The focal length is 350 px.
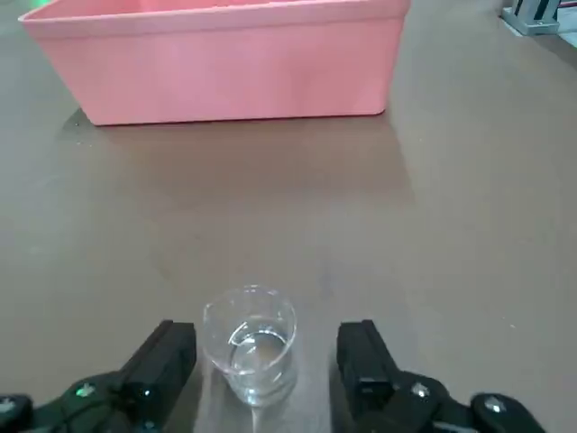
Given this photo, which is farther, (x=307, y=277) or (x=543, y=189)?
(x=543, y=189)

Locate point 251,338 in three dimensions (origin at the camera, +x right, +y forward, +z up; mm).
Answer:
(-21, 185, -63)

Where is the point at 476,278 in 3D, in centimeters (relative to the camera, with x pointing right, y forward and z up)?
(10.8, 20.1, -3.4)

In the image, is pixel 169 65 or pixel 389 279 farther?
pixel 169 65

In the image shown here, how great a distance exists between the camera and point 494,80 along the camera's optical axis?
0.367 meters

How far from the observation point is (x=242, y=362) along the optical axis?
0.177 metres

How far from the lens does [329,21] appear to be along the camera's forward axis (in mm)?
267

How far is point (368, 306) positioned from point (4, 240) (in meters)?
0.260

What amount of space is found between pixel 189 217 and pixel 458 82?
313 millimetres

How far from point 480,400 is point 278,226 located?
0.169 metres

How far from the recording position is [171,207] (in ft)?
0.863

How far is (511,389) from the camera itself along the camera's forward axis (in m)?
0.159

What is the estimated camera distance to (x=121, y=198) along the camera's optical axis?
0.276 meters

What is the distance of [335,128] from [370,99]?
0.131ft

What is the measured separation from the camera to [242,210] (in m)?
0.256

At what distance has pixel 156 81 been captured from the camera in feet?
1.028

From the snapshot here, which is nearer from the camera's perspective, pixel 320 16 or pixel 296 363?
pixel 296 363

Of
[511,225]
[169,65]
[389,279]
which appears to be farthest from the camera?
[169,65]

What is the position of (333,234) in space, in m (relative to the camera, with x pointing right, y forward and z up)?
(0.028, 0.232, -0.010)

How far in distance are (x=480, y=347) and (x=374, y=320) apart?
0.174 ft

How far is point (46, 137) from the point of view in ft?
1.153

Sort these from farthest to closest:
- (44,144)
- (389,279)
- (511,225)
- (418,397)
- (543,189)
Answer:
1. (44,144)
2. (543,189)
3. (511,225)
4. (389,279)
5. (418,397)

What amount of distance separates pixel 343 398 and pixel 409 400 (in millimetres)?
80
